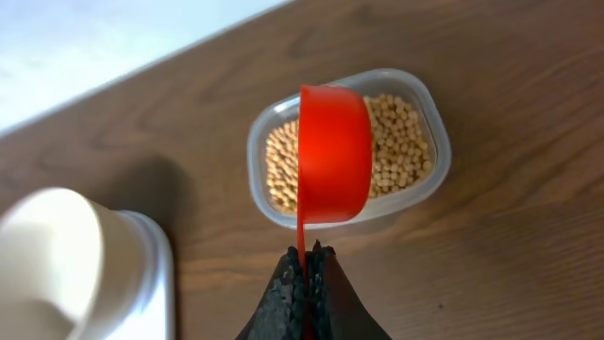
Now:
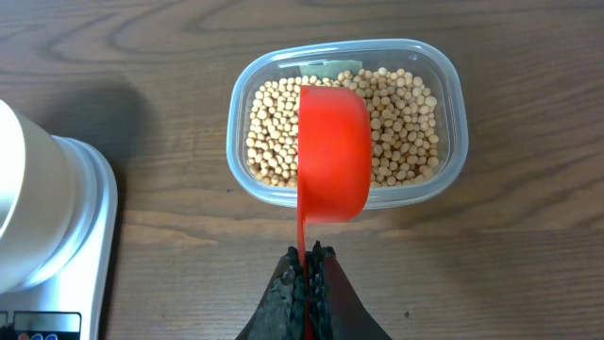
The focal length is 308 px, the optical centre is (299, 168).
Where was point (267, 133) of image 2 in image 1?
[283, 172]
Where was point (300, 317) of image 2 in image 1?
on the gripper
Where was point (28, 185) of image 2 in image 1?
[106, 254]
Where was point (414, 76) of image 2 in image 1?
[394, 96]
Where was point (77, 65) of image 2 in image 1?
[120, 150]
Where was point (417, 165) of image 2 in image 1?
[414, 171]
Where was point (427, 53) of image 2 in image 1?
[398, 77]
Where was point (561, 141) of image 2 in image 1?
[543, 121]
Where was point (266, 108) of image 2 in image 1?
[278, 151]
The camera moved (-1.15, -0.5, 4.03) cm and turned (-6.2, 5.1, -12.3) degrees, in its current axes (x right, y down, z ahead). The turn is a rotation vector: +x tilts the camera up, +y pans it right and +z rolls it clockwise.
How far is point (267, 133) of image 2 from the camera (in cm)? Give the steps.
Match in image 1: (283, 172)
Lens distortion: small
Without the rotation = (283, 172) rotated by (6.2, -5.1, 12.3) degrees = (258, 132)
Shift in x = 258 − 267 = -9 px, too small to triangulate
Depth by eye ≈ 23.2 cm
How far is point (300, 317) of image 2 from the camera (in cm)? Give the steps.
Match in image 1: it moves with the camera, so can't triangulate
Depth by eye ≈ 6.6 cm
